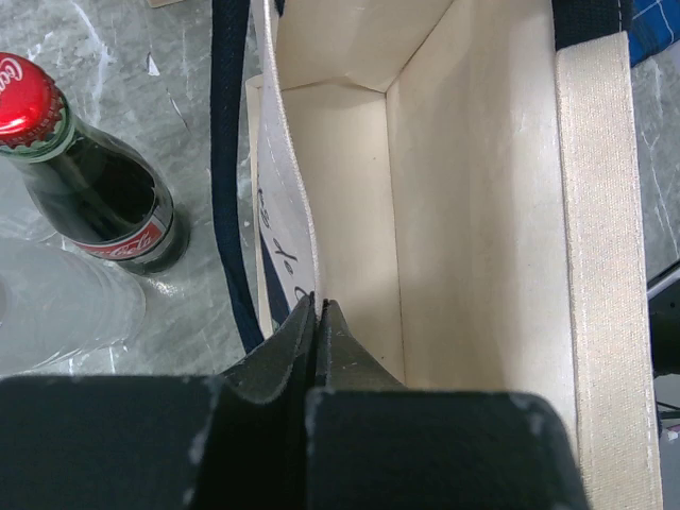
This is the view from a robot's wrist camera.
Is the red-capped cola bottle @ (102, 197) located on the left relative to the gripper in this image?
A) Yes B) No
A)
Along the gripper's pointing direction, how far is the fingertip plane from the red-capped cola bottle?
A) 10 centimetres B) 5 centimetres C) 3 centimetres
B)
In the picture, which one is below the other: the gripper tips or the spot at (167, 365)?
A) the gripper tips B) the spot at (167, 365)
B)
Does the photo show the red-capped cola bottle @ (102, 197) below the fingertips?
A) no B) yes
A)
